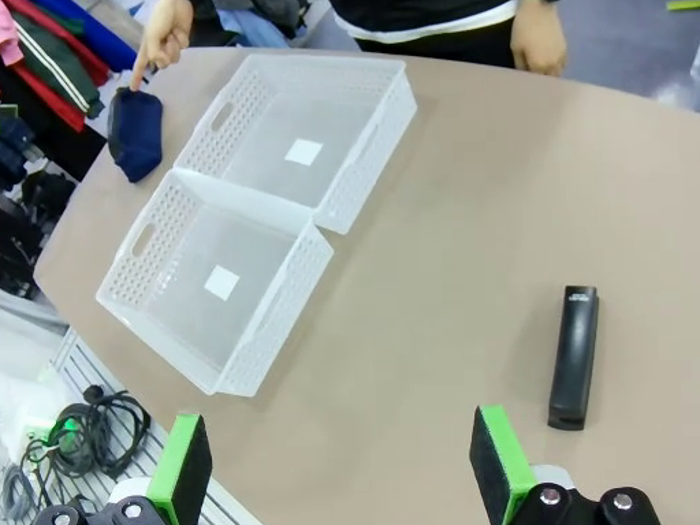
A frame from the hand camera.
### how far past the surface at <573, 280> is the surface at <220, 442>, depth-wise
Just about 3.8 in.

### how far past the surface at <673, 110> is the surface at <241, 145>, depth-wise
Just about 11.1 in.

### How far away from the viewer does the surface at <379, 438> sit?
Estimated at 17.8 in.

